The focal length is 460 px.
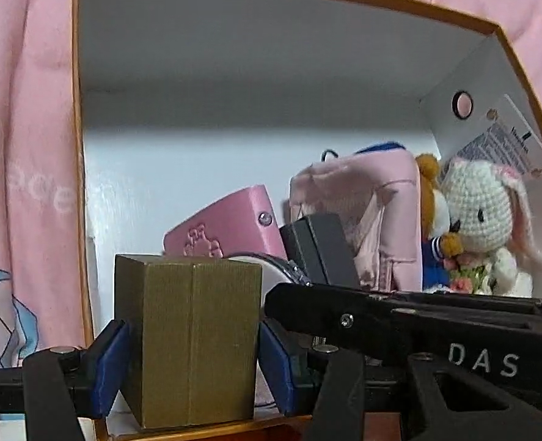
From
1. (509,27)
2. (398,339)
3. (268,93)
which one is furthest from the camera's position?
(509,27)

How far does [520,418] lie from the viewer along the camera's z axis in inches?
2.68

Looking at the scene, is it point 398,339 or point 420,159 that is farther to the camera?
point 420,159

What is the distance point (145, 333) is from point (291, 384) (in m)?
0.047

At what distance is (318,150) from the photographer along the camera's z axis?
33.3cm

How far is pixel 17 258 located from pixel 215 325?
0.162 m

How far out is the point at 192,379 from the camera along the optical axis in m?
0.131

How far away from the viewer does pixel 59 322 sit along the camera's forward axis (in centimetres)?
23.4

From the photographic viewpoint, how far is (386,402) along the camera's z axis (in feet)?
0.308

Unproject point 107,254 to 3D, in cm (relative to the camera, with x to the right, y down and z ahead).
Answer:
(-9.6, 2.0, 25.6)

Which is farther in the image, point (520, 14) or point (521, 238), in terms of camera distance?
point (520, 14)

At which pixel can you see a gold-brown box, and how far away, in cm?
(190, 340), 13.1 cm

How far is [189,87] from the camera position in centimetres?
31.0

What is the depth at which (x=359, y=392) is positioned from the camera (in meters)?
0.084

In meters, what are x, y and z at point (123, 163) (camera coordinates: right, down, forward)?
(-0.094, -0.037, 0.280)

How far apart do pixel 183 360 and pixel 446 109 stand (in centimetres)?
32.3

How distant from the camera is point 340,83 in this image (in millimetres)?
343

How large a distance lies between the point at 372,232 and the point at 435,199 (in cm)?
5.9
